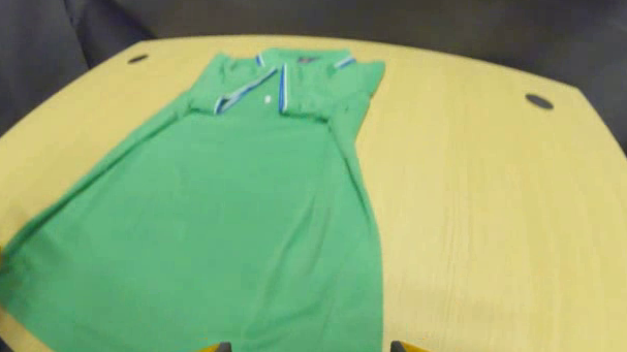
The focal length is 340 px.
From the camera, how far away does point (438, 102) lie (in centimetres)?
43.8

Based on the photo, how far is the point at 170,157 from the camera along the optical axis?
353mm

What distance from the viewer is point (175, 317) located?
20.8 cm

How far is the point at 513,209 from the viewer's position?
0.282 metres

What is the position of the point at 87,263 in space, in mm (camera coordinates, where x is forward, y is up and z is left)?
(241, -85, 208)

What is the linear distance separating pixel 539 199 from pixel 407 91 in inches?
10.28

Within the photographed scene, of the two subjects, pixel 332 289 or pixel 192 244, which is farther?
pixel 192 244

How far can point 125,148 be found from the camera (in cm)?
36.4

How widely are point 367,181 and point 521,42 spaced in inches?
20.57

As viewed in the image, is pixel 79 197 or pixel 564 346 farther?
pixel 79 197

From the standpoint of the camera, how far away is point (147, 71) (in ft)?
1.913

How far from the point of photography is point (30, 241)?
257 mm

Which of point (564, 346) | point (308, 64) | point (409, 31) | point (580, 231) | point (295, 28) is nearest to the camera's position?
point (564, 346)

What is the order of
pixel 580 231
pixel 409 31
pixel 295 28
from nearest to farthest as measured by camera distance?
pixel 580 231 < pixel 409 31 < pixel 295 28

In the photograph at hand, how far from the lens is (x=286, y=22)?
66.4cm

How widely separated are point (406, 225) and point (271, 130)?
20.2cm

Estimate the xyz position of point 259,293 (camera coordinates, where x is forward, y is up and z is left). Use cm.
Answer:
(22.6, -9.7, 3.9)

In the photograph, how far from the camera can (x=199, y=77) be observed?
48.9 cm

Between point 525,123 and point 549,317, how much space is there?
1.061 feet

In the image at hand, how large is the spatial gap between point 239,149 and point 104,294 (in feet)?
0.723

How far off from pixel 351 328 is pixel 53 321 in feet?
0.834

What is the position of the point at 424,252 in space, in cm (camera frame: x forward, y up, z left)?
(25.0, -6.8, -9.0)

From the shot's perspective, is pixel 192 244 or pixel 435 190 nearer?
pixel 192 244
